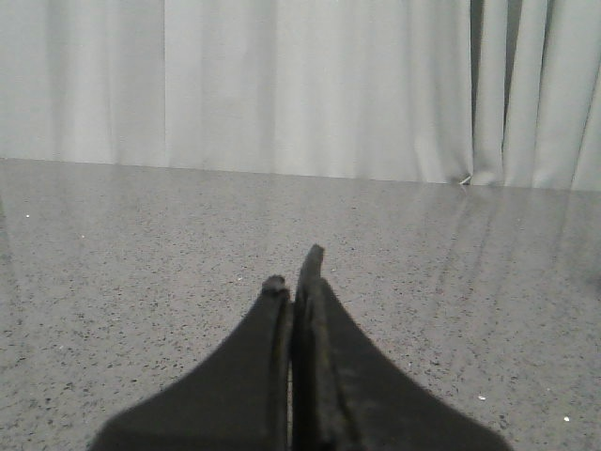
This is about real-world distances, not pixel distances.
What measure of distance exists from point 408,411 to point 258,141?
729 millimetres

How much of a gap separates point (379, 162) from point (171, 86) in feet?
1.202

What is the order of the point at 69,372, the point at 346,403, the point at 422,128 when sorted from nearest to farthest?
the point at 346,403 < the point at 69,372 < the point at 422,128

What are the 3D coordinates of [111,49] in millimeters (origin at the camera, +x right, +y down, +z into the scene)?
(-296, -242, 723)

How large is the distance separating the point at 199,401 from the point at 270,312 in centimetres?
3.7

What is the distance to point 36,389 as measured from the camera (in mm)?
250

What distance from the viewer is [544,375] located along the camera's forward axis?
0.949 feet

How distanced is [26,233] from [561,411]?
1.572 feet

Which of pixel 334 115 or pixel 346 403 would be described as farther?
pixel 334 115

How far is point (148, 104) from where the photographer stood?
2.468ft

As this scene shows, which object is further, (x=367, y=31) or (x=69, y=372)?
(x=367, y=31)

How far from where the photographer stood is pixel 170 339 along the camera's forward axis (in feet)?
0.989

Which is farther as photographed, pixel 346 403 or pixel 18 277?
pixel 18 277

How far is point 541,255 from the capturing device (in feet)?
1.623

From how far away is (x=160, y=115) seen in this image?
2.488ft

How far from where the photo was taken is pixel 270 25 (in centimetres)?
71.7

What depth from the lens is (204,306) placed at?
0.346 m

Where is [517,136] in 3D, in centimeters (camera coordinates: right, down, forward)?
(36.4, -11.4, 78.0)

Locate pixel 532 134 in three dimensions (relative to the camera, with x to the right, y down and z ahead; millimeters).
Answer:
(389, -117, 779)

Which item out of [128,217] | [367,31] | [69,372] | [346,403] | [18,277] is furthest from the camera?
[367,31]

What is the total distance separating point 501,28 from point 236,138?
45.3 centimetres

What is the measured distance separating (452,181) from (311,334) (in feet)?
2.496

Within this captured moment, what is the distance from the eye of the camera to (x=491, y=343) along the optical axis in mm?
320
